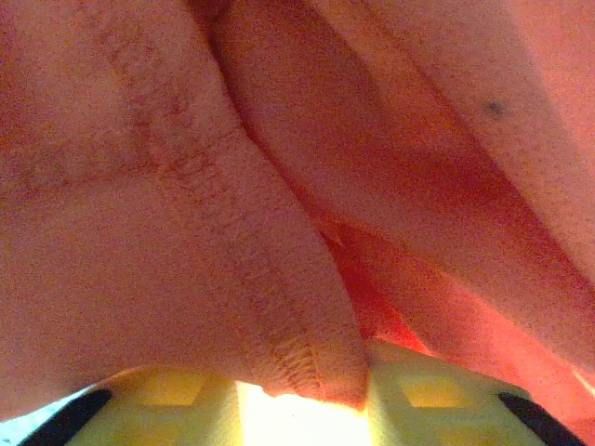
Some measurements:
If I drew a straight line from point (363, 303) to point (280, 257), how long would it be in cm? Number only.
3

Using depth, how far is point (183, 85) from point (92, 371) in cm? Number only.
6

Looking at this photo, would you say point (363, 303) is nearer to the camera than point (116, 142)?
no

What's the z-distance of point (92, 371) from the camera in cm? Number only.
7

Where along the depth axis is point (194, 258), counting from the camera in cm? Number only.
7

Can you estimate how far point (219, 72) is from point (116, 142) in cm? Number only.
2

What's the z-distance of point (183, 85) from the camera in cm? Number only.
7

How far is point (280, 257) from where the picture was taken in cm? Number only.
7

